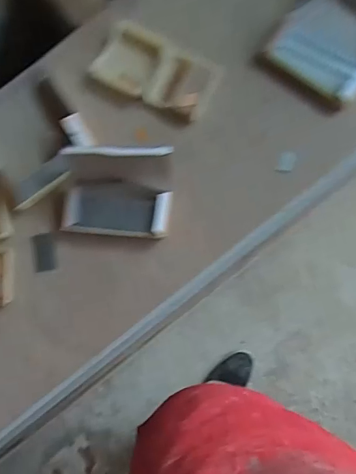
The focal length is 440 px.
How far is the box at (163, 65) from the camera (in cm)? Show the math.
Edge pixels: (103, 46), (210, 99)
True size ≈ 14.7 cm
Size in pixels = √((210 − 103)² + (99 − 46)²) = 119 px
Distance = focal length × true size / size in pixels = 440 × 14.7 / 119 = 54.4 cm
